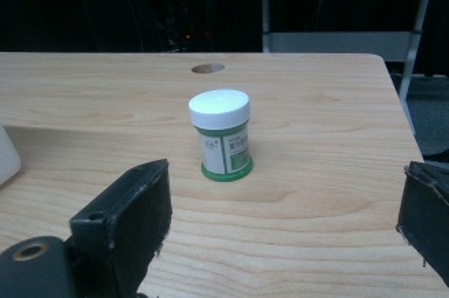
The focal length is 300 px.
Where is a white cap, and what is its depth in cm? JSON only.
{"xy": [218, 105], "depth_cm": 19.1}
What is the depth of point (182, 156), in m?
0.244
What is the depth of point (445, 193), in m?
0.075
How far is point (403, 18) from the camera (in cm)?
160.9
